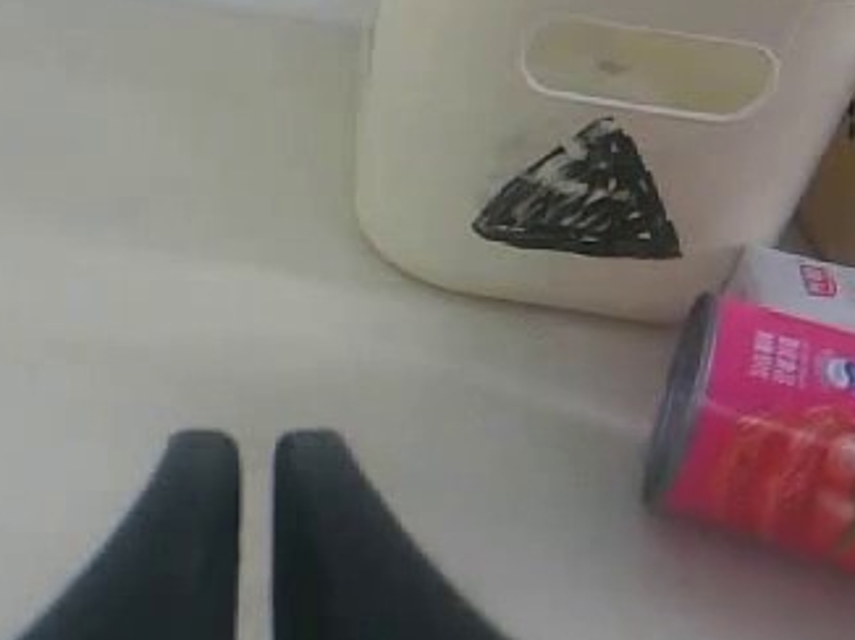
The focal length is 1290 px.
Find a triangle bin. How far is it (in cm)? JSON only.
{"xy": [486, 98], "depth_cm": 42.2}
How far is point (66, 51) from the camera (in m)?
0.606
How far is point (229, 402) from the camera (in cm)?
40.5
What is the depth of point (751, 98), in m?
0.424
